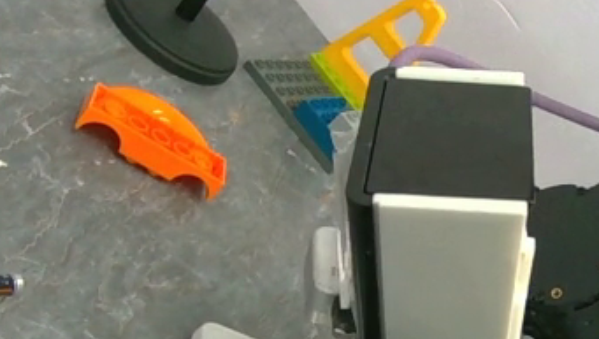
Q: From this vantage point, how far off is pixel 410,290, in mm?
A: 102 mm.
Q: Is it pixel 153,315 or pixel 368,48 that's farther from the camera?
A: Pixel 368,48.
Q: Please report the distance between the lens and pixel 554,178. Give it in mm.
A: 838 mm.
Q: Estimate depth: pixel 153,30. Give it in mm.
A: 632 mm.
